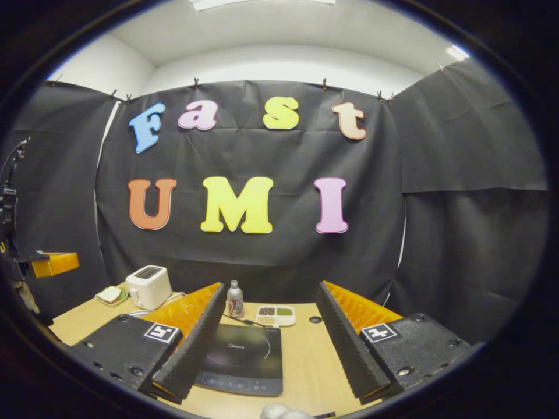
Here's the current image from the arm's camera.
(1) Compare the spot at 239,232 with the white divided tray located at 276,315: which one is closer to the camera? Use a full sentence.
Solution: Depth-wise, of the spot at 239,232 and the white divided tray located at 276,315, the nearer is the white divided tray located at 276,315.
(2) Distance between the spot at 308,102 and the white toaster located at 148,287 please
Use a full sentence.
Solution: In the real scene, the spot at 308,102 and the white toaster located at 148,287 are separated by 137.9 cm, point to point.
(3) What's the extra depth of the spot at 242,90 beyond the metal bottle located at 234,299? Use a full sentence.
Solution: The distance from the camera to the spot at 242,90 exceeds that to the metal bottle located at 234,299 by 33.6 cm.
